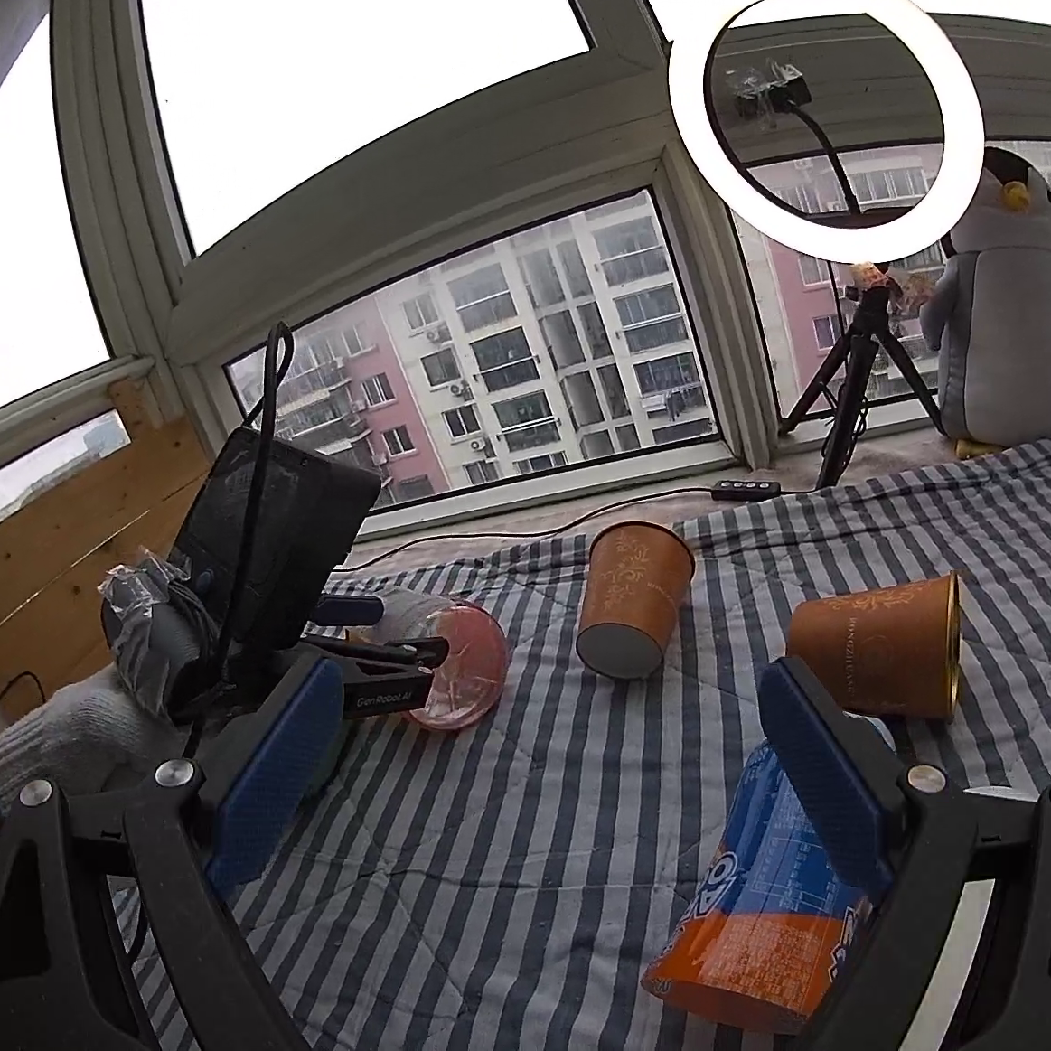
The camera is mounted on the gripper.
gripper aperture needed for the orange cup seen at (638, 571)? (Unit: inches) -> Roughly 2.3 in.
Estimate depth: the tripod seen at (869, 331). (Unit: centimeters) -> It's roughly 41.2 cm from the lens.
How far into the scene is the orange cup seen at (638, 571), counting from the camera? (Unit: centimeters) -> Roughly 33.9 cm from the viewpoint.
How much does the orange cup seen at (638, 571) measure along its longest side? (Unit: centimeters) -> around 10.4 cm
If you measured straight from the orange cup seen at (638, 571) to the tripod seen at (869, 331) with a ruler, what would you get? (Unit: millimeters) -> My estimate is 304 mm.
